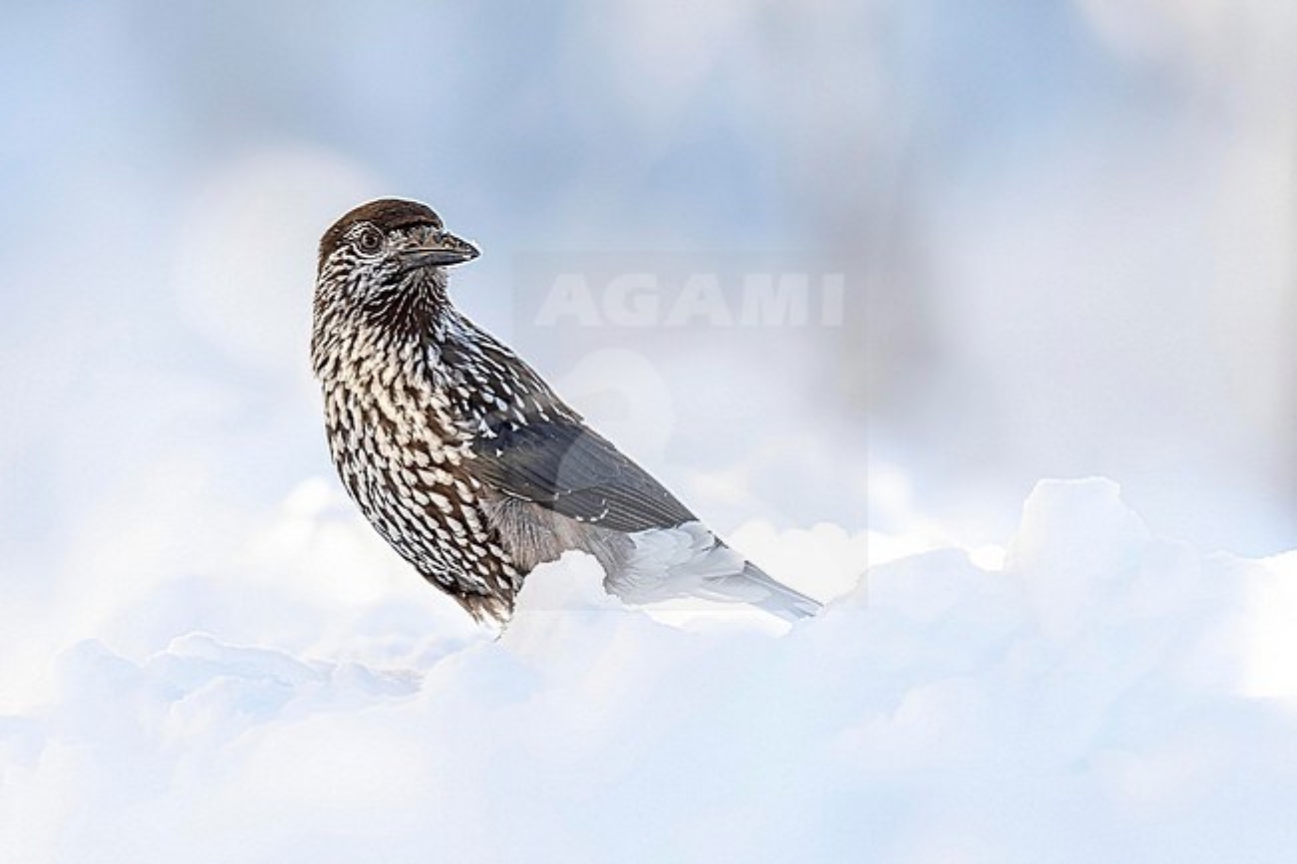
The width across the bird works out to 0.098 m.
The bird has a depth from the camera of 0.901 m.
